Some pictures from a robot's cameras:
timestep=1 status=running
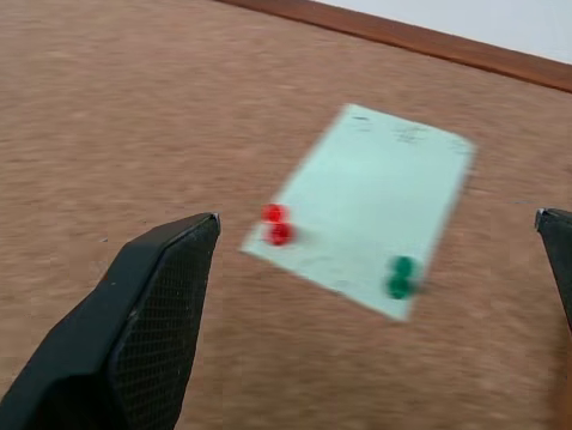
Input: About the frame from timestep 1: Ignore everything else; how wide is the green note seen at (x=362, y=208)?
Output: approximately 0.051 meters
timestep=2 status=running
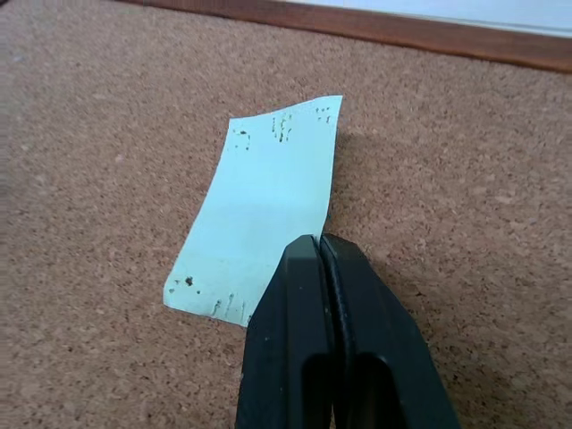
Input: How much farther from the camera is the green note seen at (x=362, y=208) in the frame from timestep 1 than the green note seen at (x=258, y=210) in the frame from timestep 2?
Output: 0.030 meters
